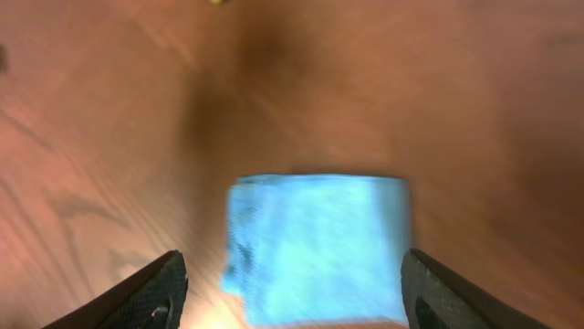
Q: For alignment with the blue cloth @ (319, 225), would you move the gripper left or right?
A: right
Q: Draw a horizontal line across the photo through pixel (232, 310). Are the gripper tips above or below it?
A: above
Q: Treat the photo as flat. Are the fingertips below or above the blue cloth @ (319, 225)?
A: below
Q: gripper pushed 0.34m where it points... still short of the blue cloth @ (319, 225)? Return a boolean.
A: false
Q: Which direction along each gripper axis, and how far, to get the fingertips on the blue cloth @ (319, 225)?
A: right: 0.025m / down: 0.083m / forward: 0.138m
